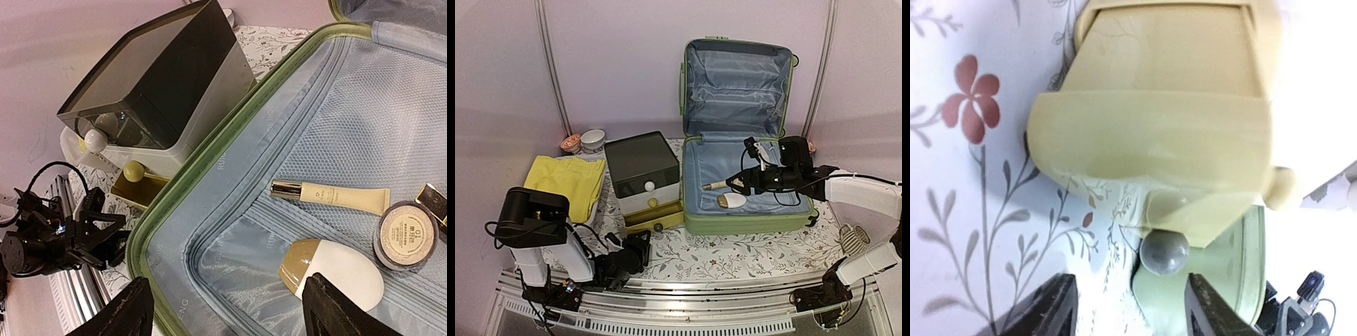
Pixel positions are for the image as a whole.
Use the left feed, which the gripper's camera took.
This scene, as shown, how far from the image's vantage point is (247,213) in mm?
230

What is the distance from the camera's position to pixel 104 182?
51.1 centimetres

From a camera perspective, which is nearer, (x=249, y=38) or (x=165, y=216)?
(x=165, y=216)

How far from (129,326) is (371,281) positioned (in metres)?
0.190

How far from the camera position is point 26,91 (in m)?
0.498

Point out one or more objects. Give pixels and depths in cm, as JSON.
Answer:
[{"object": "round compact", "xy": [405, 235], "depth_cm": 15.9}, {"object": "cream tube", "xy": [328, 196], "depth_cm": 20.6}]

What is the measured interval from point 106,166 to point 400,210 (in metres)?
0.520

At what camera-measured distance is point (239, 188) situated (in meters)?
0.237

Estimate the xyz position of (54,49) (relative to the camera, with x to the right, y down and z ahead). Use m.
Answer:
(-0.488, -0.336, 0.505)

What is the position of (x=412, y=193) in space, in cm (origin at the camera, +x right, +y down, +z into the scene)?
(18.9, 2.7, 18.8)

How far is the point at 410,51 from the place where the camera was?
0.210 meters

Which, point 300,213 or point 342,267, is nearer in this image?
point 342,267

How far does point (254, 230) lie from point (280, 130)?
0.358 feet

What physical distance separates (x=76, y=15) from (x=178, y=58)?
579 millimetres

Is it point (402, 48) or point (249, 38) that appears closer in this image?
point (402, 48)

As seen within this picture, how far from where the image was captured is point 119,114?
194 millimetres

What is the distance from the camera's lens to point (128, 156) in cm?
29.2

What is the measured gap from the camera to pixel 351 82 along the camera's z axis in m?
0.247
